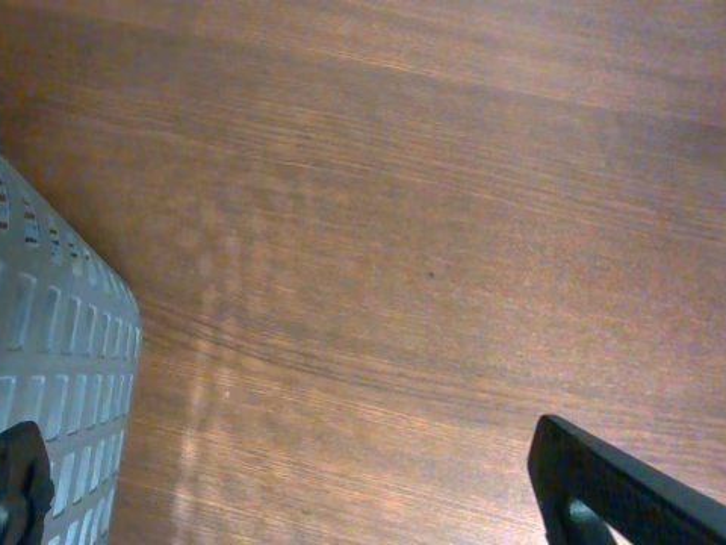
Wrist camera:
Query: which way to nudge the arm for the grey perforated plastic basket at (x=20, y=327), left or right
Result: I'm going with left.
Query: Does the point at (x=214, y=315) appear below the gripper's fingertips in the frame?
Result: No.
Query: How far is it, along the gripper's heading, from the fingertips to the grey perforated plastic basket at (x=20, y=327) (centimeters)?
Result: About 8cm.
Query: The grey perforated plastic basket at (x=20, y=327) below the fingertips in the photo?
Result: No.
